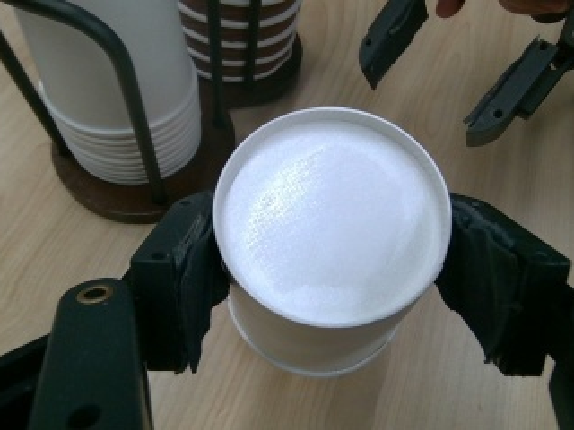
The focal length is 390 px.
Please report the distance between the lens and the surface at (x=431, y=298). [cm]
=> It's about 22.3 cm away.
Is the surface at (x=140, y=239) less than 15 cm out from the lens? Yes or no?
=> no
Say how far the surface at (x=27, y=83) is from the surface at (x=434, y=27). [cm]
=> That's roughly 32.1 cm.
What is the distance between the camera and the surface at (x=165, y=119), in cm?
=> 18.9 cm or so.
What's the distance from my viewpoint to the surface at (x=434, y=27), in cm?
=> Roughly 34.6 cm.
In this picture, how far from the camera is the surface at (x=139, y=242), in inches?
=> It's roughly 8.5 in from the lens.
